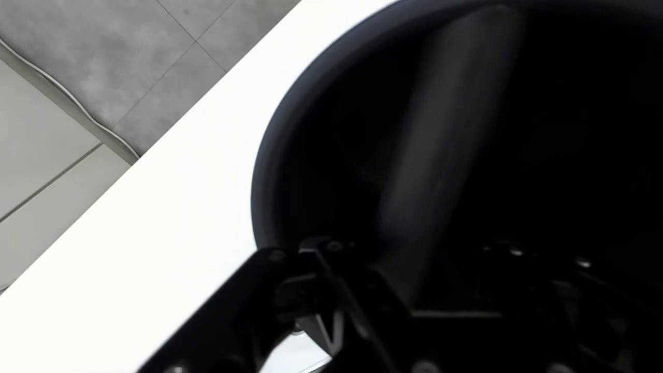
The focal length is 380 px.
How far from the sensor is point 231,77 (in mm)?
249

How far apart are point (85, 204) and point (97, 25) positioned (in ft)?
1.624

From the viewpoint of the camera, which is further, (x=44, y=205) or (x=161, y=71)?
(x=161, y=71)

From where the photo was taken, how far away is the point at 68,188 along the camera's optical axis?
96.3 centimetres

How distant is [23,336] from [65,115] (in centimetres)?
90.2

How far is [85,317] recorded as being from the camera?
0.369 meters

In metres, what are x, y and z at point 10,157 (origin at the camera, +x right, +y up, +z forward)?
(-0.750, 0.073, 0.883)

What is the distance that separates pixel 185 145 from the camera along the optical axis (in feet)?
0.900

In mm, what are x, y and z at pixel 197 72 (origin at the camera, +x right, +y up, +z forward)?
(-397, 339, 1109)

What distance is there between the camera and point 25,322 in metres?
0.374

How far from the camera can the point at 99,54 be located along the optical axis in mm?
1085

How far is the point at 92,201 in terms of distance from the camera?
1002 millimetres

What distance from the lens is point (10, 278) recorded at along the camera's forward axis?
2.518 feet

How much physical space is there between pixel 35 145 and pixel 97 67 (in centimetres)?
29.5

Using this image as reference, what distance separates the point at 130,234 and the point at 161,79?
94.5cm

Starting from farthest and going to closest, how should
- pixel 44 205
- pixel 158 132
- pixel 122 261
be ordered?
pixel 158 132
pixel 44 205
pixel 122 261

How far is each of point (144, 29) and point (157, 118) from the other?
263 millimetres

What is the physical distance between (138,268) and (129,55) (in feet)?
3.172

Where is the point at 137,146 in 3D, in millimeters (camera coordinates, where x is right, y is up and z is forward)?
(-637, 135, 1236)

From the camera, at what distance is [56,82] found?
44.22 inches

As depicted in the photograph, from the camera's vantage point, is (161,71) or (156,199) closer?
(156,199)

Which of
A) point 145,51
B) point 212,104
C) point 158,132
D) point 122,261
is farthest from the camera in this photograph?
point 158,132

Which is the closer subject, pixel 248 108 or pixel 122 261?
pixel 248 108
